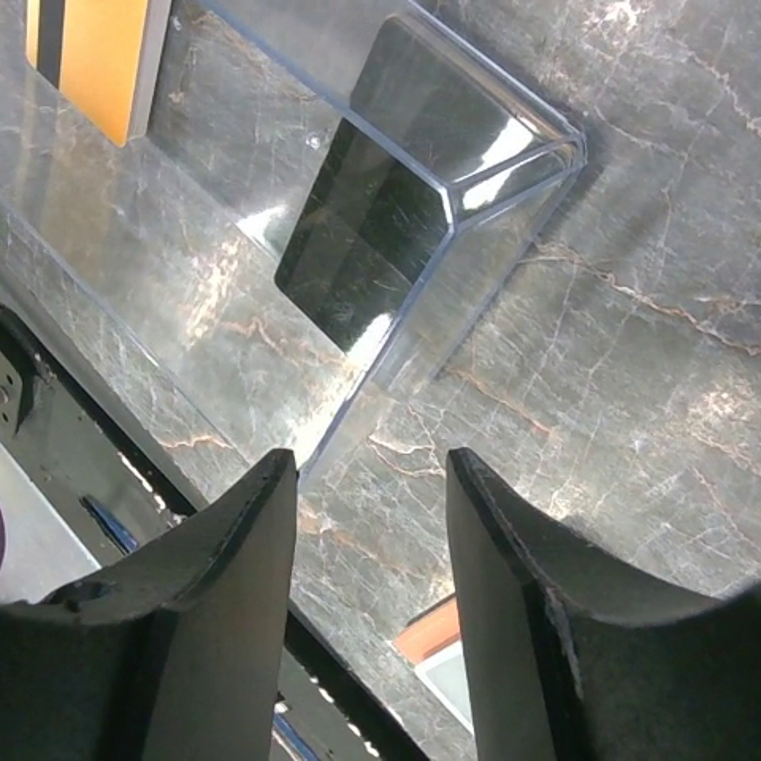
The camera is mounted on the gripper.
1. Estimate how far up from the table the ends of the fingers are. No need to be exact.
The tips are 6 centimetres up.
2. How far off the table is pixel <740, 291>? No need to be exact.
It's 0 centimetres up.
